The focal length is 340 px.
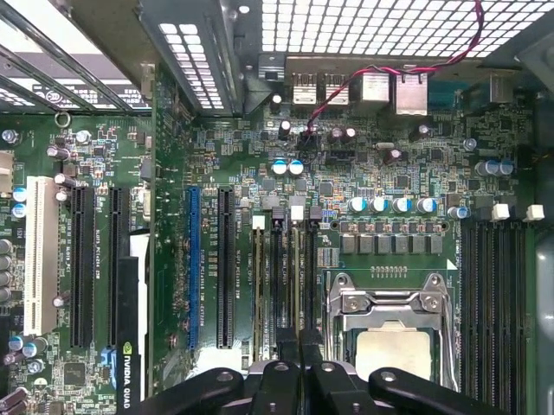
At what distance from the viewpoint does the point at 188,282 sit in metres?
0.184

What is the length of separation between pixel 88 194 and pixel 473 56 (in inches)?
8.45

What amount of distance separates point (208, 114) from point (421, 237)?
0.142 metres

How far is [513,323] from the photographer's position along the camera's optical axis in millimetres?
203

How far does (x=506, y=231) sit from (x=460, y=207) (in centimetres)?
3.2

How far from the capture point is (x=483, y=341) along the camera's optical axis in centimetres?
20.1

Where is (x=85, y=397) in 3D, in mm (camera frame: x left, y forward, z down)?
(110, 195, 106)

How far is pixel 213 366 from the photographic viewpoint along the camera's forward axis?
19.7 cm

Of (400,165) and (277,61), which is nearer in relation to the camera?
(277,61)

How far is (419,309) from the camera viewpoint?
19.9cm

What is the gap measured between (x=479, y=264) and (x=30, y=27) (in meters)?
0.240

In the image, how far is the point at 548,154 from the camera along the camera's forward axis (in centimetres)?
19.5

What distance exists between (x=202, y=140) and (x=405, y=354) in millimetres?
170

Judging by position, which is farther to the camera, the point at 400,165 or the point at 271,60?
the point at 400,165

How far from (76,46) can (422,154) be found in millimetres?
182

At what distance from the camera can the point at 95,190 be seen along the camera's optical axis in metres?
0.198

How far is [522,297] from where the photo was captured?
202 mm

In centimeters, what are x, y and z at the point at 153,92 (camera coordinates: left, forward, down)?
(4.7, 13.0, -4.6)

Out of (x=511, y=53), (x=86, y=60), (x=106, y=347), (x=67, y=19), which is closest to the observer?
(x=67, y=19)

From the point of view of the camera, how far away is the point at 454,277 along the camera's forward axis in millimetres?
204

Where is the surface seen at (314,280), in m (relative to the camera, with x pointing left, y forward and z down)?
(-0.023, 0.199, 0.039)

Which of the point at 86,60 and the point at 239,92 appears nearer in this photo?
the point at 86,60

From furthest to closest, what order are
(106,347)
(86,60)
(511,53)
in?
(106,347) → (511,53) → (86,60)
